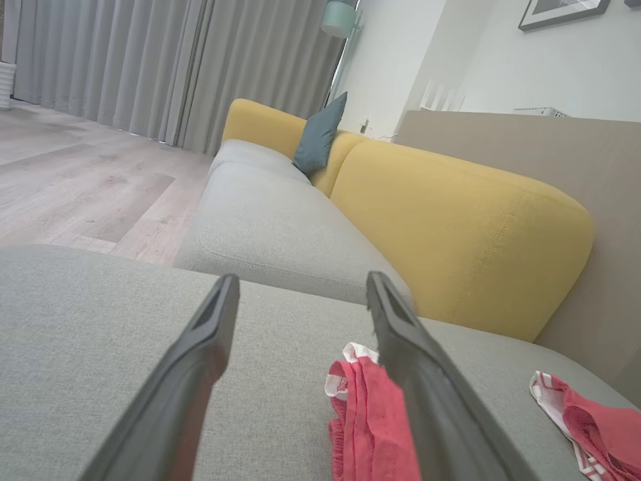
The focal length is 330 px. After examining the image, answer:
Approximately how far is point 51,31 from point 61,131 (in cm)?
129.9

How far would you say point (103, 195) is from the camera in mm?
1557

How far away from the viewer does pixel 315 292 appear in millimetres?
706

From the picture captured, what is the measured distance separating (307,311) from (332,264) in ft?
0.972

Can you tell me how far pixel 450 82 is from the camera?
1918 mm

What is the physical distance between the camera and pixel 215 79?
3358mm

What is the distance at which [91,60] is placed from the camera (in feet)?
9.937

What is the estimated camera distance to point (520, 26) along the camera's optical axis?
1.570 m

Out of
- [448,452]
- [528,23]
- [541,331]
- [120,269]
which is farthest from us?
[528,23]

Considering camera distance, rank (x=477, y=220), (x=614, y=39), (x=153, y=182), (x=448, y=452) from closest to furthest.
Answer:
(x=448, y=452), (x=477, y=220), (x=614, y=39), (x=153, y=182)

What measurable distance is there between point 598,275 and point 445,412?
3.161 feet

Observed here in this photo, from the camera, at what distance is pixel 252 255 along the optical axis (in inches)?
26.58

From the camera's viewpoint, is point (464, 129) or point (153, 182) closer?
point (464, 129)

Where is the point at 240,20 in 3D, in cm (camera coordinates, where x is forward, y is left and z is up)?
(323.5, 78.9, 218.1)

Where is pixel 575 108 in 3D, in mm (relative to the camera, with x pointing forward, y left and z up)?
(1238, -937, 485)

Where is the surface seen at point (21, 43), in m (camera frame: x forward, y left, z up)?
(2.848, 2.814, 1.877)

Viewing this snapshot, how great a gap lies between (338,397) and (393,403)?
0.042 meters

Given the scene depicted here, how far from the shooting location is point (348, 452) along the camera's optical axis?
0.214 metres

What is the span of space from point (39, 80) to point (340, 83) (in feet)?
9.716

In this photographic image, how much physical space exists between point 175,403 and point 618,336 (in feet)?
3.140

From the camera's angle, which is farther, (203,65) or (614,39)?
(203,65)

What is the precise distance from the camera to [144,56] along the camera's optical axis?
10.231 ft

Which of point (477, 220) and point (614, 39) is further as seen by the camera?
point (614, 39)
